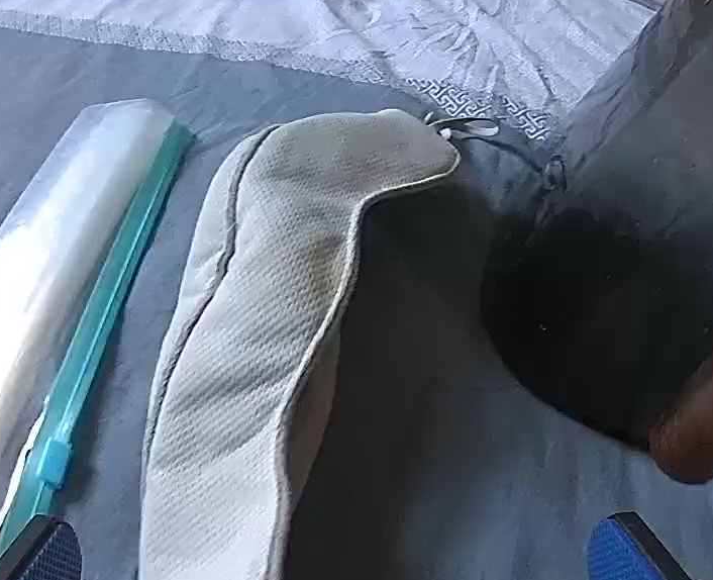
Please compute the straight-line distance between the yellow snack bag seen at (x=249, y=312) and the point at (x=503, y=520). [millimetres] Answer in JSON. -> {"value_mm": null}
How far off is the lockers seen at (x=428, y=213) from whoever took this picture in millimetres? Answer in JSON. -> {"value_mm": null}
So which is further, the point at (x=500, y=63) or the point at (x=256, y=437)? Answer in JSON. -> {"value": "point at (x=500, y=63)"}
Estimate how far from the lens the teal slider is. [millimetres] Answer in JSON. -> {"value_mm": 171}
